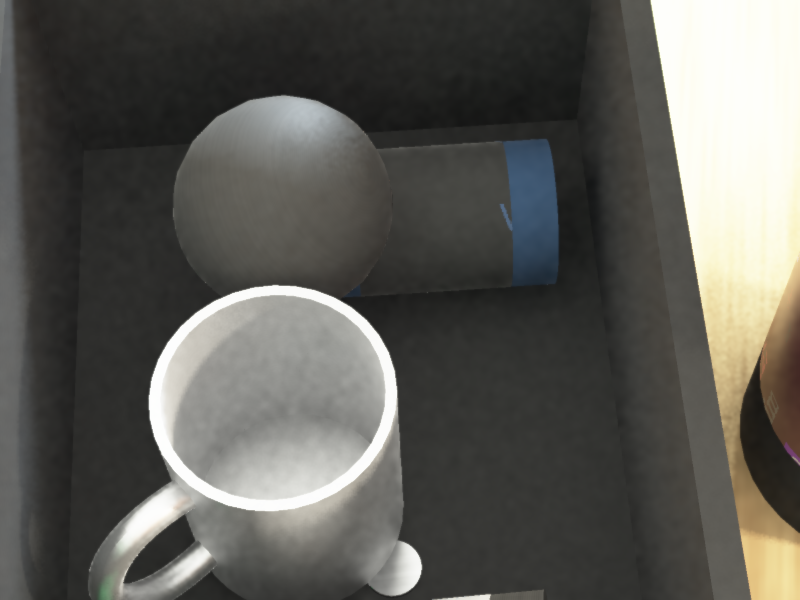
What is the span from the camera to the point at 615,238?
0.521 m

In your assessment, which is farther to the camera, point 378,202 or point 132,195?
point 132,195

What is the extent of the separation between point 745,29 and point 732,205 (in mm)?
79

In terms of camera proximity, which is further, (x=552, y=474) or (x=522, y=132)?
(x=522, y=132)

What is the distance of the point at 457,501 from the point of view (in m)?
0.531

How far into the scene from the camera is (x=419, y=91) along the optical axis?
0.579 metres

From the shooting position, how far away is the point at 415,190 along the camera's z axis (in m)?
0.530

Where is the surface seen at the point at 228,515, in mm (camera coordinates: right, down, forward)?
(-47, 59, 445)

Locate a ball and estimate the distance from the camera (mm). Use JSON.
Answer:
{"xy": [282, 199], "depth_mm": 463}

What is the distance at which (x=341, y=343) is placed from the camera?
0.482 metres

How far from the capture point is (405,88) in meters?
0.577

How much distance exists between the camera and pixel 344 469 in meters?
0.531

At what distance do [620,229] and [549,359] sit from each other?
0.213 ft

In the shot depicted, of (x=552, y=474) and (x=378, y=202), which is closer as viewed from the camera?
(x=378, y=202)

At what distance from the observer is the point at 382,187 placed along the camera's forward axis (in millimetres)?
483

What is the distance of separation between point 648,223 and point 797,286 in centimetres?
4.5

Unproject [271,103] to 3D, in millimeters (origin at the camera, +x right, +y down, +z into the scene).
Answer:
(-38, -58, 481)

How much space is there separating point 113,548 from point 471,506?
0.132m
